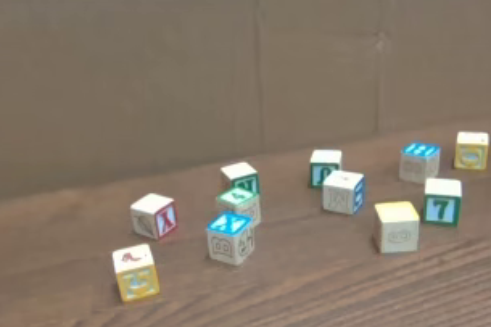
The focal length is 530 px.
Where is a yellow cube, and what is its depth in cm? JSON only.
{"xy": [132, 260], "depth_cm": 41.0}
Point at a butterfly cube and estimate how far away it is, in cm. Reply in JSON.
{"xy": [229, 229], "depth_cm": 43.5}
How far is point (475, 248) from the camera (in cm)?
42.9
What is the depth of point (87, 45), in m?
0.546
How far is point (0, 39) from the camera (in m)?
0.528
